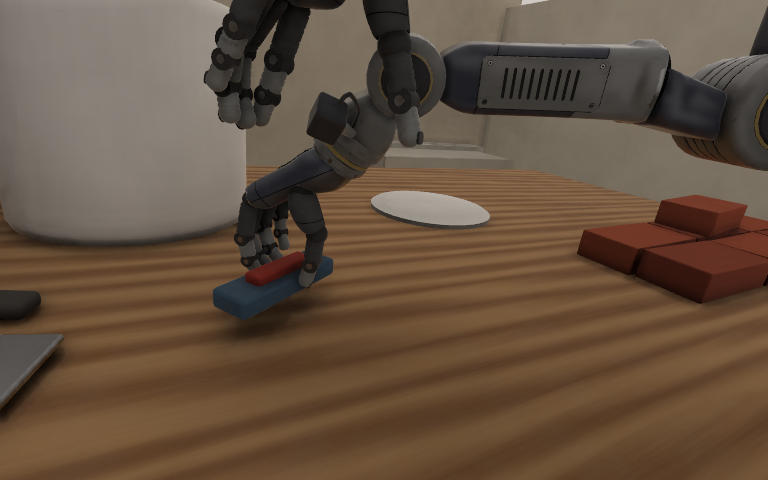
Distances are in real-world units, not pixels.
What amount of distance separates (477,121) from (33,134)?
3.517 meters

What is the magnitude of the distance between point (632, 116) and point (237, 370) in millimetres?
399

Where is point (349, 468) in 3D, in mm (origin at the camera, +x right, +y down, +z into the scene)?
(-23, 155, 265)

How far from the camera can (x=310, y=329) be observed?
41.5cm

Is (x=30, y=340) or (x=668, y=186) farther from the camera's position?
(x=668, y=186)

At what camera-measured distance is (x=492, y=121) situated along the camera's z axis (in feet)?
11.748

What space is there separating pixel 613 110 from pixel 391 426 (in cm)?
31.1

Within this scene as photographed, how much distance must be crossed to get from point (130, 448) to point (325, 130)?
0.250 meters

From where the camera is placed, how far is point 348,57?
2860 millimetres

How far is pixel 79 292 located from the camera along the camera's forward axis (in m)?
0.436

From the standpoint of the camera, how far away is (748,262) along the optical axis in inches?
24.90

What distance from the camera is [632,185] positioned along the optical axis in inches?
100.38

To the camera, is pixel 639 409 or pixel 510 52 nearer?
pixel 510 52

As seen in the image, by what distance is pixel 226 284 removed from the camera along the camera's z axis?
1.262 feet

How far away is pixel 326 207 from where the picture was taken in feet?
2.823

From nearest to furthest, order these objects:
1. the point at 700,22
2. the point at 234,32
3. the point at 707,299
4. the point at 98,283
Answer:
the point at 234,32
the point at 98,283
the point at 707,299
the point at 700,22

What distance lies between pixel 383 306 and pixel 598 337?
25.5cm

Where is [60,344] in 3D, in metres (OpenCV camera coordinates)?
(-0.291, 0.094, 0.352)

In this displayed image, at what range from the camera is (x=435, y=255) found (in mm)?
656

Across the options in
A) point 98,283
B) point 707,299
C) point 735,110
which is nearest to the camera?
point 735,110

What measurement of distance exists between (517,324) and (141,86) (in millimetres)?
559

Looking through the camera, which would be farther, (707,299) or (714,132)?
(707,299)

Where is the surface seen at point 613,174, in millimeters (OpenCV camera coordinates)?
(1553, -443, 2652)
